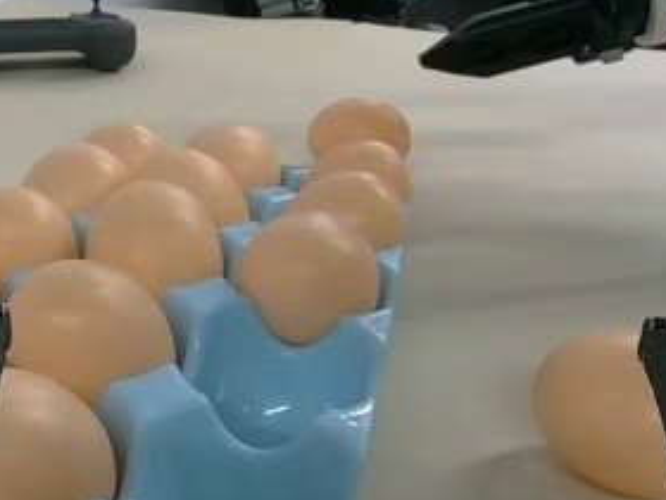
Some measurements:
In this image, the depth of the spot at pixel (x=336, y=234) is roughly 26.8cm.
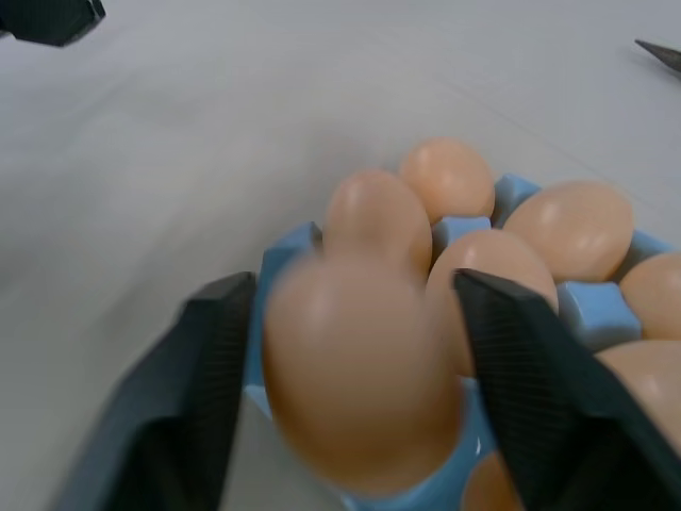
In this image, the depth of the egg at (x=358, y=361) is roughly 7.5cm.
